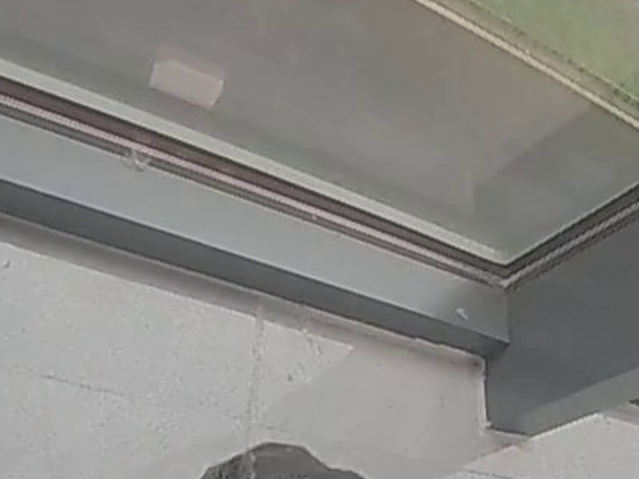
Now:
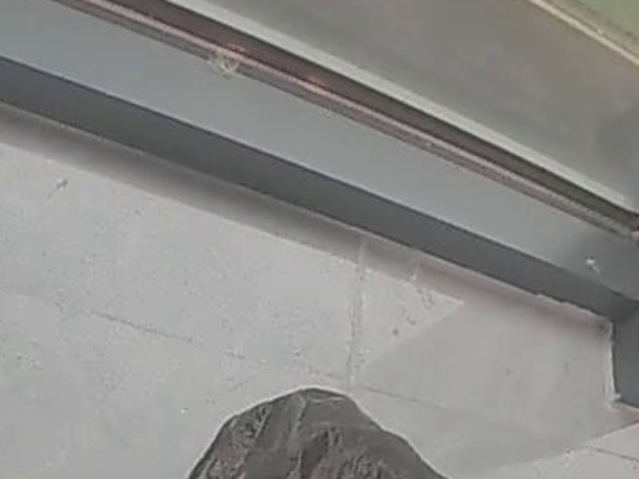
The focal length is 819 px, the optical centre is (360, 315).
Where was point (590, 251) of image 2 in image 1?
[461, 301]
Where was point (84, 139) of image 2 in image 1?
[22, 225]
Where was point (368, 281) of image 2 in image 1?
[265, 334]
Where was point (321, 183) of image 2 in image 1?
[221, 256]
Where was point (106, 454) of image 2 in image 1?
out of view
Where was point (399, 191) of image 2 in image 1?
[289, 259]
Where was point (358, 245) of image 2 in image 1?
[256, 304]
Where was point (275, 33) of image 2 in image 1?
[181, 129]
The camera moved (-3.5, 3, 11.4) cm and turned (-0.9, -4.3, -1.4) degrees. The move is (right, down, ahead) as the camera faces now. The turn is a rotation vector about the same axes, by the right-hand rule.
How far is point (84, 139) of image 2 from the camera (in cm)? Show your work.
Match in image 1: (22, 225)
Lens distortion: too large to triangulate
Depth ≈ 51.5 cm
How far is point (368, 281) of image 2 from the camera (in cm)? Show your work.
Match in image 1: (265, 334)
Lens distortion: small
With the camera's turn undone = (265, 334) rotated by (0.9, 4.3, 1.4) degrees = (327, 319)
Disparity in x = 327 - 368 = -41 px
Pixels from centre = 327 - 360 = -33 px
Depth = (focal length × move right - pixels from centre × move ahead) / disparity = (819 × (-3.5) - (-33) × 11.4) / (-41) = (-2866.5 - (-376.2)) / (-41) = -2490.3 / (-41) = 60.7 cm
